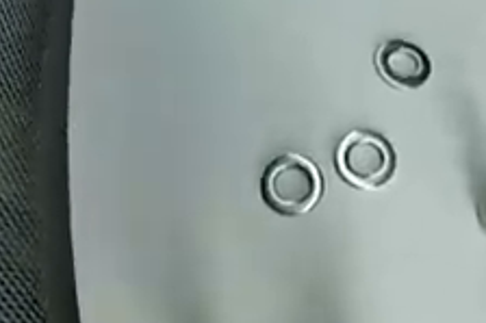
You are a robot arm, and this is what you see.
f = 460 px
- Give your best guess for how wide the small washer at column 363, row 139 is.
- Looks like 2.0 cm.
